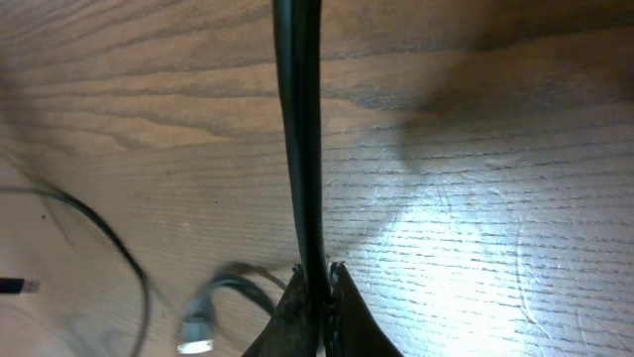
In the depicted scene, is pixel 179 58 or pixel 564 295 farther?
pixel 179 58

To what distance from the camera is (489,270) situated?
12.4 cm

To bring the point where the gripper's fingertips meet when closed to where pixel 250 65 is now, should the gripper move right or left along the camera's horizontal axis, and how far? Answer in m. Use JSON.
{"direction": "left", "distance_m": 0.029}

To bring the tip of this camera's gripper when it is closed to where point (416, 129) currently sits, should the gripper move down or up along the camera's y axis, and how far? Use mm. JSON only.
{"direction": "up", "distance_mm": 53}

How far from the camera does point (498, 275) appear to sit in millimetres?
122

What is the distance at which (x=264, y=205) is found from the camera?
0.171 metres

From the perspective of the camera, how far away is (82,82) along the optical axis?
21.9 cm

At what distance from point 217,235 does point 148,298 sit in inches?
5.18

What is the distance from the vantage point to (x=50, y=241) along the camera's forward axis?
0.347 metres

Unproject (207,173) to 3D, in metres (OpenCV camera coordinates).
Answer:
(-0.061, -0.002, 0.185)

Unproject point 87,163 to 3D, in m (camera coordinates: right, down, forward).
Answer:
(-0.178, -0.011, 0.250)

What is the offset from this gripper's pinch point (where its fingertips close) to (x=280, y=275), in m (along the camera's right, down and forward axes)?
(-0.019, 0.021, 0.087)

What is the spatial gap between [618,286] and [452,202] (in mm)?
57

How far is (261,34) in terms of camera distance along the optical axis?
0.457ft

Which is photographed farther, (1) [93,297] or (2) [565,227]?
(1) [93,297]

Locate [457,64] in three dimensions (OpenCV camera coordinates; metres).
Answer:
(0.048, -0.037, 0.107)

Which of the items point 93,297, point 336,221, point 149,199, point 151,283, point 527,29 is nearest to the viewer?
point 527,29

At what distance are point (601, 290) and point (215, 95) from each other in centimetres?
17.6

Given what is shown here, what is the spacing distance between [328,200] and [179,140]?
0.324 ft

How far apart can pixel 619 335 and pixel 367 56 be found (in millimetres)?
131

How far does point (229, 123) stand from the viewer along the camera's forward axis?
165 mm

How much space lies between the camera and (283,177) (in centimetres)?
15.8

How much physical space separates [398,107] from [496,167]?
4.0cm

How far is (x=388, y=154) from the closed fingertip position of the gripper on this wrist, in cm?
6.3

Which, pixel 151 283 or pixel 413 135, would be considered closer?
pixel 413 135

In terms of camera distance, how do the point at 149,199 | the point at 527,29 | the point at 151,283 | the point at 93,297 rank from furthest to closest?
the point at 93,297 → the point at 151,283 → the point at 149,199 → the point at 527,29

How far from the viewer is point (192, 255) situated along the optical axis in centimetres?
21.9
